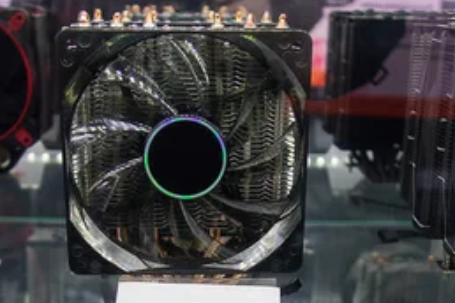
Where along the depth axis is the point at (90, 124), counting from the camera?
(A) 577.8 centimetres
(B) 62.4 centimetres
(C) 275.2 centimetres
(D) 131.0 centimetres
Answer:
B
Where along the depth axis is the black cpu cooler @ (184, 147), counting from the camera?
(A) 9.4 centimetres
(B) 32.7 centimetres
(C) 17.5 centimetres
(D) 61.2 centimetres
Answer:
D
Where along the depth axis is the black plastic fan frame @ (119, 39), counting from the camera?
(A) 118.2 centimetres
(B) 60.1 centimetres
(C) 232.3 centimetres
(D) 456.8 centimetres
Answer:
B
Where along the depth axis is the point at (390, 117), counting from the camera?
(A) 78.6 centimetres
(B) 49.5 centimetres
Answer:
A
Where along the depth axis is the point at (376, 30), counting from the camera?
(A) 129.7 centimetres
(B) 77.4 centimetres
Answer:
B
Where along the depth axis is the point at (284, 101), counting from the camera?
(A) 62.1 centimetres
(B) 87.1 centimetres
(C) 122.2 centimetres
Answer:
A
